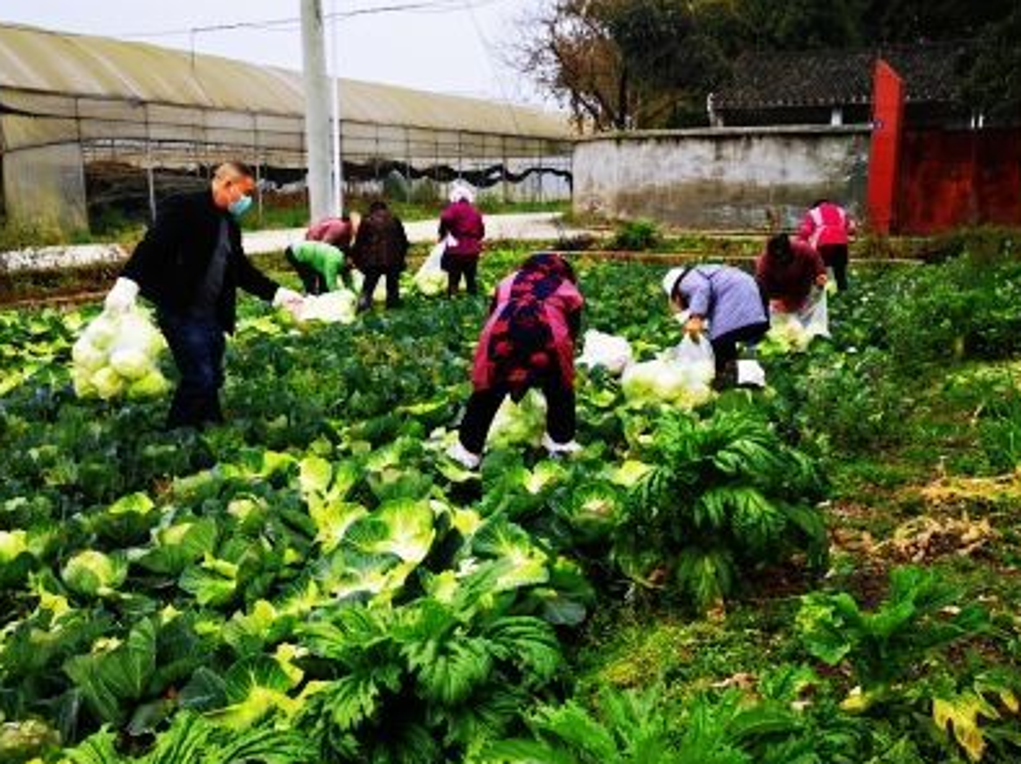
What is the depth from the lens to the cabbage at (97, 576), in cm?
385.2
